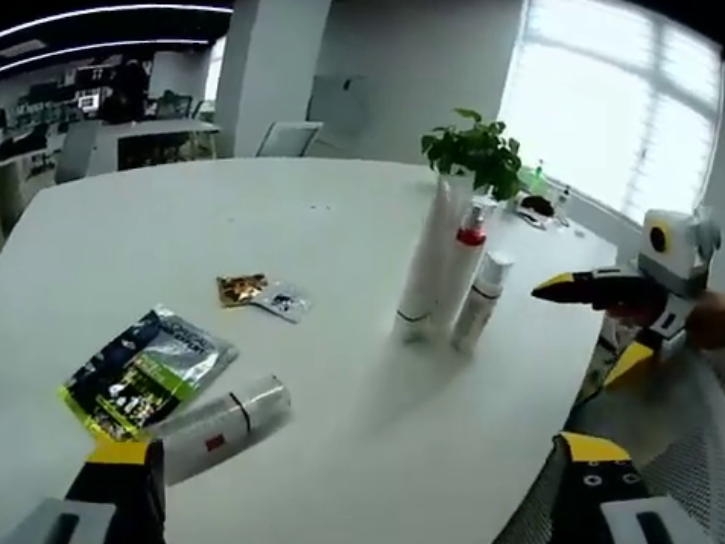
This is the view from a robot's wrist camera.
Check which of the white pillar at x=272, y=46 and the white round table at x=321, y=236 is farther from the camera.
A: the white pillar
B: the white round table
A
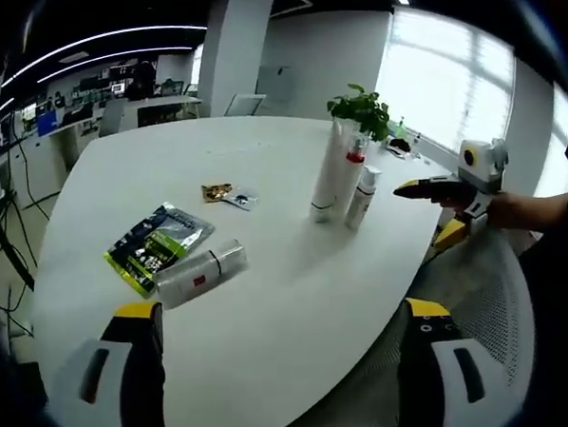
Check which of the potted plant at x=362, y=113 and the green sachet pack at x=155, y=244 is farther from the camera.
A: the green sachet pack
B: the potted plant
B
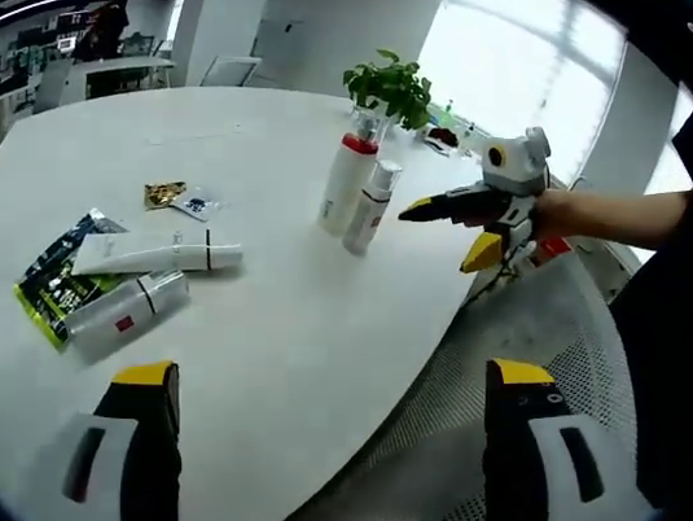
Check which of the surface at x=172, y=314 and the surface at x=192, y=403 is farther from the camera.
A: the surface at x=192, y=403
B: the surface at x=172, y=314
B
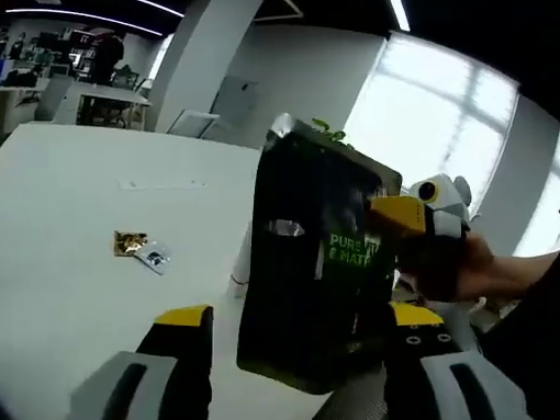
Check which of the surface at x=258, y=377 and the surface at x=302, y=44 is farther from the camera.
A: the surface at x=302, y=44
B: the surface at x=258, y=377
A
